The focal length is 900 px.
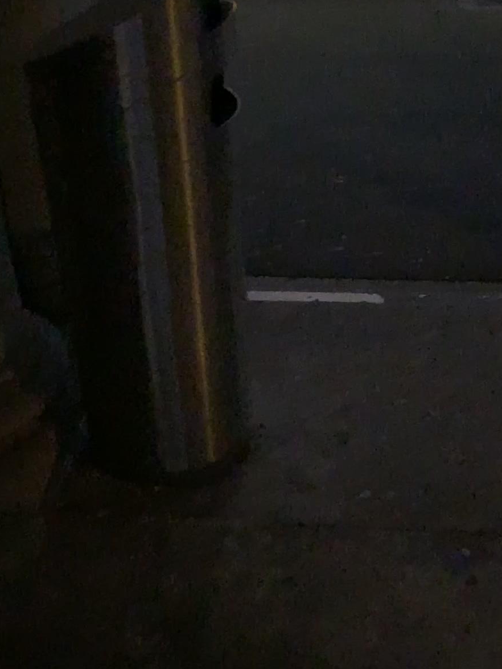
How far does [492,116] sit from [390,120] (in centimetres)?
49

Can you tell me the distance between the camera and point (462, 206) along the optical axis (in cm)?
343

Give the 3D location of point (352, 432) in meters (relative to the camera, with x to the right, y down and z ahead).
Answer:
(0.24, 0.23, 2.10)

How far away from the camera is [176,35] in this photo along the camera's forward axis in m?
1.50

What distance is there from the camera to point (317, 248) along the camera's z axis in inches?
125

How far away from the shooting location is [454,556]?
5.83 ft

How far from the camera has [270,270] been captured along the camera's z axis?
303 centimetres

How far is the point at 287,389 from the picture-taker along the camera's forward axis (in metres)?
2.25

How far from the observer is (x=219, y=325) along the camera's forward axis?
182cm

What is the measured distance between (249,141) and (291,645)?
8.96 ft

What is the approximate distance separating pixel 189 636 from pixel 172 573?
0.52 ft

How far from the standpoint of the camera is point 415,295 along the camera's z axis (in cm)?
261

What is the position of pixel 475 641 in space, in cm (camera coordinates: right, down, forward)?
(40, 55, 161)

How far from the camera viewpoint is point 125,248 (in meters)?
1.65

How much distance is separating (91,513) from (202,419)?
309 mm

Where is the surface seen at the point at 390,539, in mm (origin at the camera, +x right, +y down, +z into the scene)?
(282, 415, 1824)
